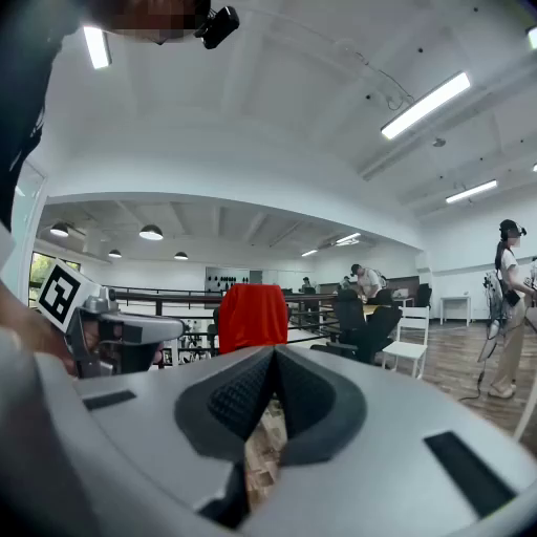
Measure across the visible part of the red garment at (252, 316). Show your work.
Physical size ≈ 41.7 cm
Endpoints: (219, 320), (287, 313)
Size in pixels = √((287 − 219)² + (320 − 313)²) = 68 px
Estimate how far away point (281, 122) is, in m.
2.109
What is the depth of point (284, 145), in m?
2.372
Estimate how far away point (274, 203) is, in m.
2.115
